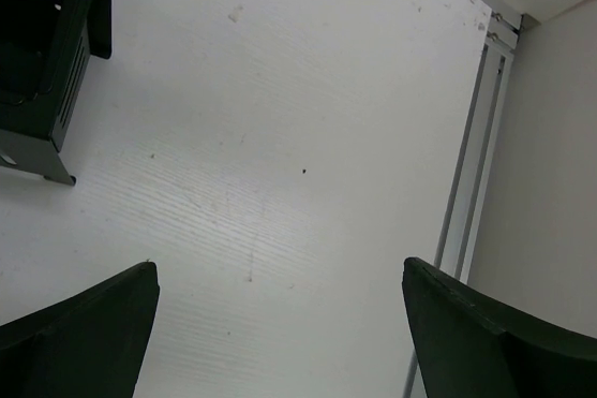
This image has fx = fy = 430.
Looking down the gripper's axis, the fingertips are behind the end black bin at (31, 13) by 7 inches.
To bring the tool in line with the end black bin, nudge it left.
